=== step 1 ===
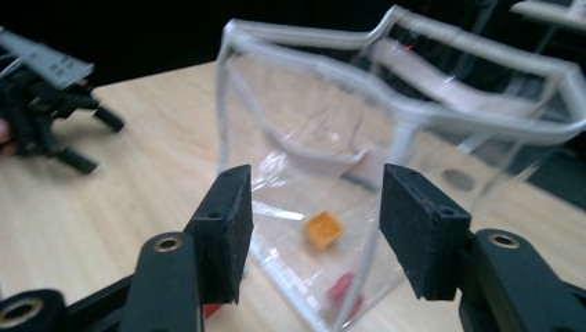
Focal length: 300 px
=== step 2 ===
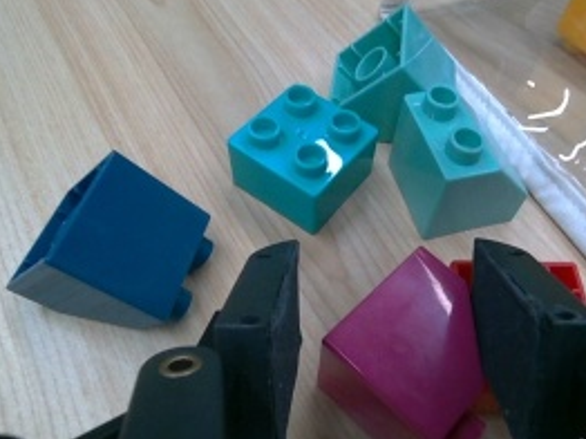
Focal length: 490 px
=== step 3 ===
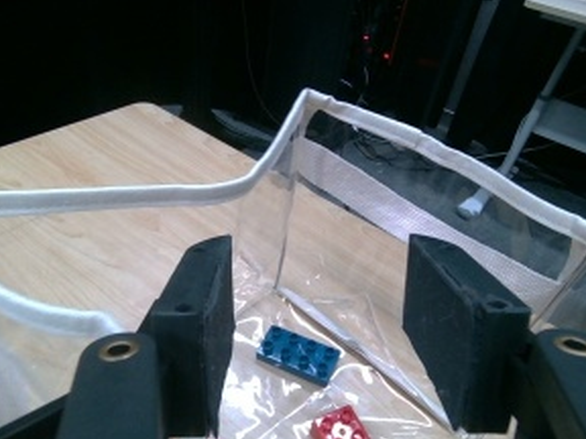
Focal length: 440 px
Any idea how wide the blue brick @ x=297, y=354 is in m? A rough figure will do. 0.03
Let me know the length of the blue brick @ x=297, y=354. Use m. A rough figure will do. 0.06
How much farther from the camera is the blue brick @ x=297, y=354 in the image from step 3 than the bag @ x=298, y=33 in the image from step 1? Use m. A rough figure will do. 0.10
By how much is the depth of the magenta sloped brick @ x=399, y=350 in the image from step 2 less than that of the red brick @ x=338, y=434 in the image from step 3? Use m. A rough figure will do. 0.22
